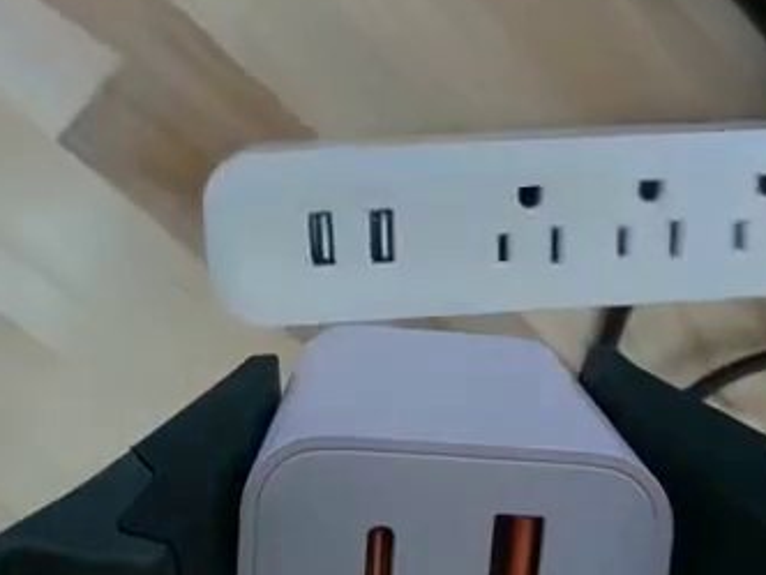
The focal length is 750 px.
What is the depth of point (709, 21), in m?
0.21
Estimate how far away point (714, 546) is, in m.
0.07
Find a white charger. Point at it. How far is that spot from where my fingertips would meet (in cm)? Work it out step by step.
Where the fingertips would meet: at (461, 395), depth ≈ 10.9 cm
White charger: at (455, 523), depth ≈ 7.0 cm
Ahead = object depth - fingertip depth = 7.0 - 10.9 = -3.9 cm
Right of the fingertips ≈ -0.4 cm
Down from the fingertips ≈ 0.6 cm
Straight-line distance = √(ahead² + right² + down²) = √((-3.9)² + (-0.4)² + 0.6²) = 4.0 cm
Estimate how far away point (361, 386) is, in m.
0.08
